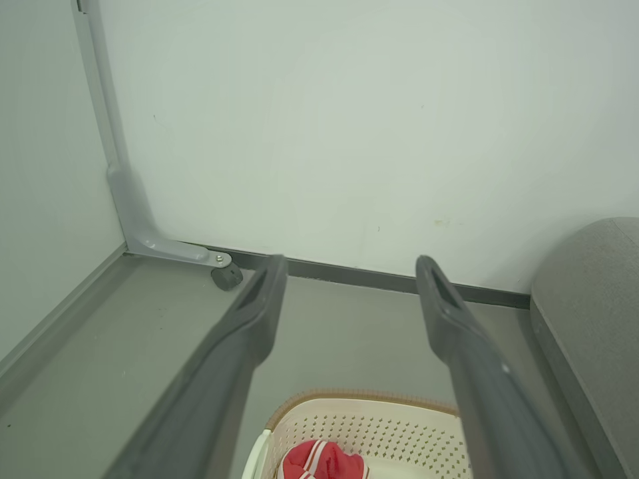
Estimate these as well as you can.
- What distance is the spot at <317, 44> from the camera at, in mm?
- 520 mm
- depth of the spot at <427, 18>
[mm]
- 480 mm
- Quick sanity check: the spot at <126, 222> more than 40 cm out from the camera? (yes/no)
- Yes
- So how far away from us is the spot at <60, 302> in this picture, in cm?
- 55.7 cm
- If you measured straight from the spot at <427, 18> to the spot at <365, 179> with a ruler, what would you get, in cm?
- 27.7 cm
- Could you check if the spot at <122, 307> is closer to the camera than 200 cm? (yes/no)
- Yes
